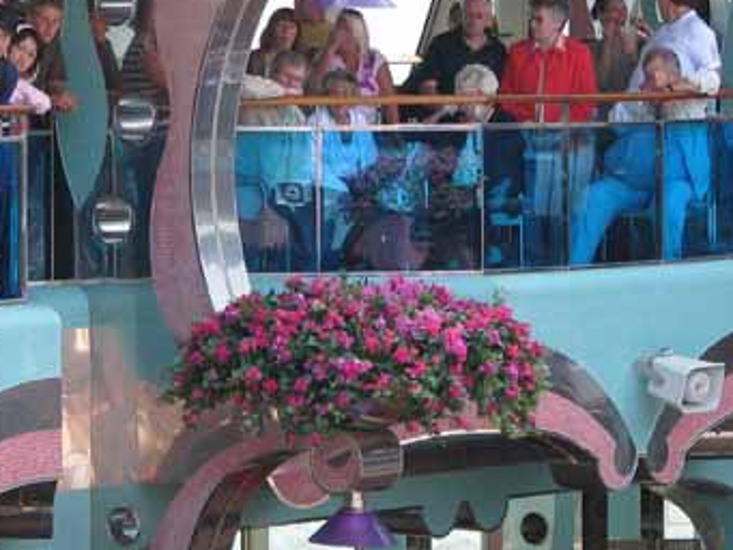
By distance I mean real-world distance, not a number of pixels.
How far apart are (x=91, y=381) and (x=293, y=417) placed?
1.62 m

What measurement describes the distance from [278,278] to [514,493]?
12.4 feet

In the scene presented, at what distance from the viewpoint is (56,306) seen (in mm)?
20066

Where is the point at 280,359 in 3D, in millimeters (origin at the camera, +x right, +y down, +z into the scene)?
(-455, 449, 19223)

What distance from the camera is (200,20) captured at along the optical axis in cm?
2010

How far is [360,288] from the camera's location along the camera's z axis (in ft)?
64.2

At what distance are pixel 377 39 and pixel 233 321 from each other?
9026mm

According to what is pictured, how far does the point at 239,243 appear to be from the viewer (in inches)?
799

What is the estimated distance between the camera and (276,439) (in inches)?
788

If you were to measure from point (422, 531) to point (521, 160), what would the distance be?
363cm

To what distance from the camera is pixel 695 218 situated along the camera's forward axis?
22.2 metres

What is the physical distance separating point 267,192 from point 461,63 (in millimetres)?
2084

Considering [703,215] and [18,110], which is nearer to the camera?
[18,110]

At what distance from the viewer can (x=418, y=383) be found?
19123 mm

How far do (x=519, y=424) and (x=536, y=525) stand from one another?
10258mm

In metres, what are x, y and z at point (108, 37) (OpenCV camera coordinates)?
(-1.44, -1.33, 20.27)

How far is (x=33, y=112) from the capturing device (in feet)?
63.9

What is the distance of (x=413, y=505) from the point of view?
2323 centimetres

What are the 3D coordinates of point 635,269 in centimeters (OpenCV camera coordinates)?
(161, -3, 2183)
